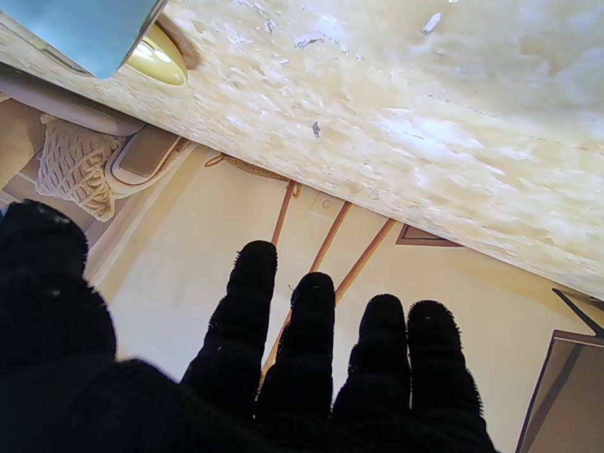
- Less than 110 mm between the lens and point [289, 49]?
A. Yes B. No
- B
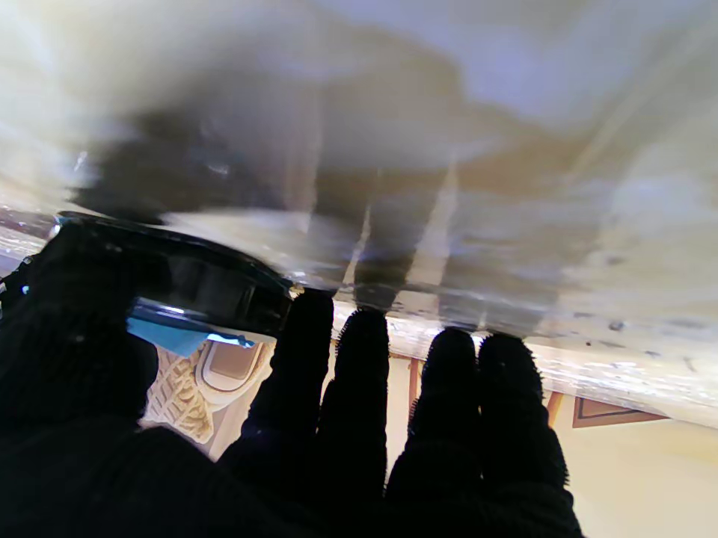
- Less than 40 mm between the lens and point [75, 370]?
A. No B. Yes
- A
